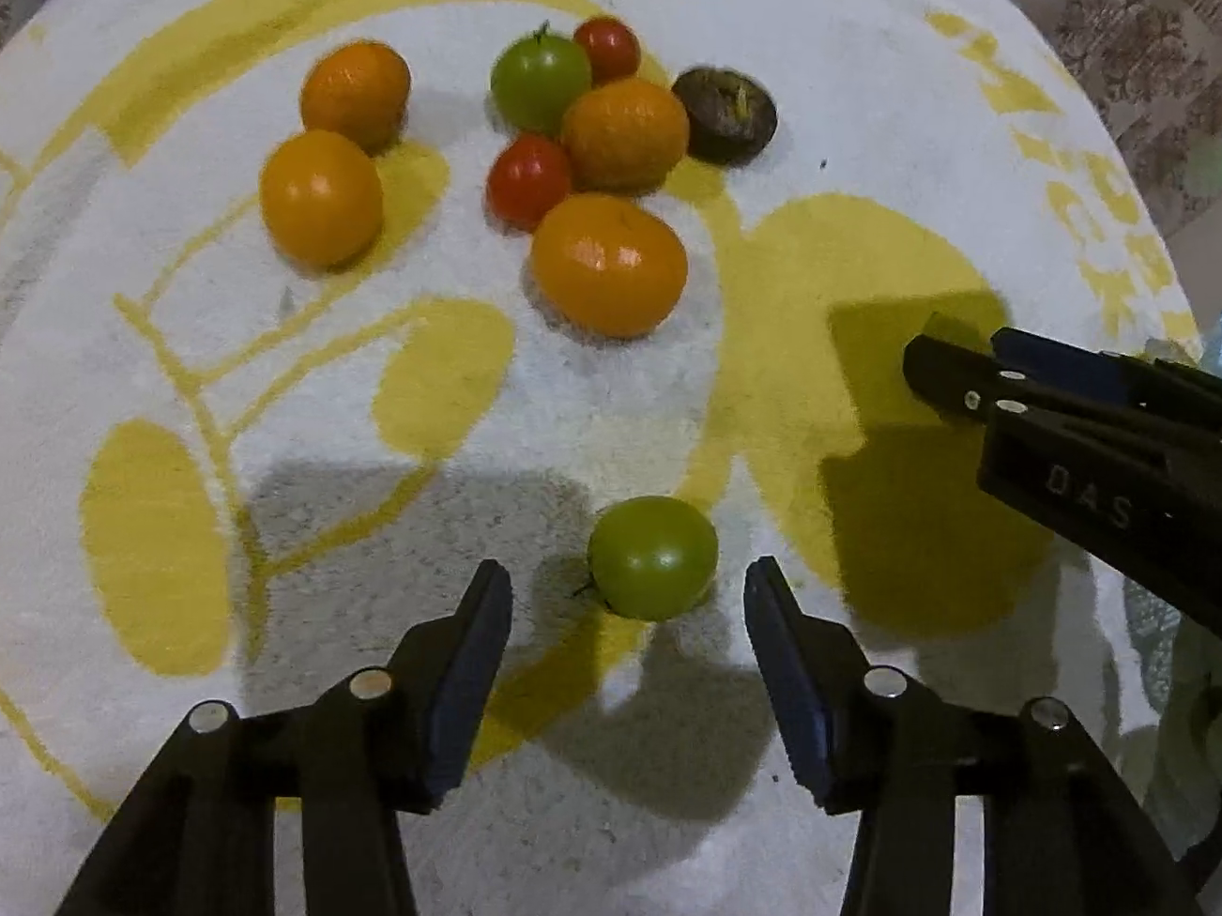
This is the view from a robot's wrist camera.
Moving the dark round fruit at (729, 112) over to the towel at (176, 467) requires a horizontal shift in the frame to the left.
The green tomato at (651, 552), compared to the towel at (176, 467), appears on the right side in the image.
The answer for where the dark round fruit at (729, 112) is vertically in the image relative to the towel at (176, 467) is up.
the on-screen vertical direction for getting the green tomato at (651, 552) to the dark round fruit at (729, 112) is up
